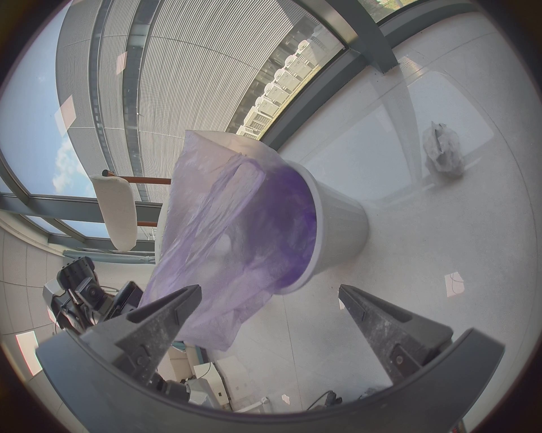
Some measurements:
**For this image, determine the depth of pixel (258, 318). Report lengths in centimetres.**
Depth: 70.2 cm.

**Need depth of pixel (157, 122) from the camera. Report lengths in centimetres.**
Its depth is about 47.5 cm.

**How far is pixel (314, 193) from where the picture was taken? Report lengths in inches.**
Pixel (314, 193) sits about 6.7 in away.

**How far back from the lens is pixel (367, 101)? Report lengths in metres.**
Approximately 0.298 m.

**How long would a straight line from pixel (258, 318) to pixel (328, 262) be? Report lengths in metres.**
~0.707 m

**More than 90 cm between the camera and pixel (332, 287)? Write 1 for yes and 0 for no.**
0

